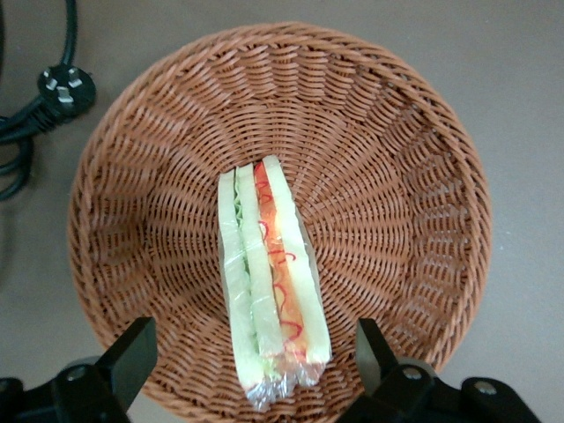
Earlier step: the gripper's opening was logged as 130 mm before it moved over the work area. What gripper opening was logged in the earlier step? The logged gripper opening was 130 mm.
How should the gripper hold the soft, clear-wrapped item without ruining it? Gently, without squashing it.
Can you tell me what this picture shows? A wrapped sandwich lies in a round woven basket on a grey surface, with two black gripper fingers at the bottom and a black plug and cable at the upper left.
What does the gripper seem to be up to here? It seems to be either picking up a wrapped sandwich from a basket or placing it there.
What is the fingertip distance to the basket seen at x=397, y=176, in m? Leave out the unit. 0.172
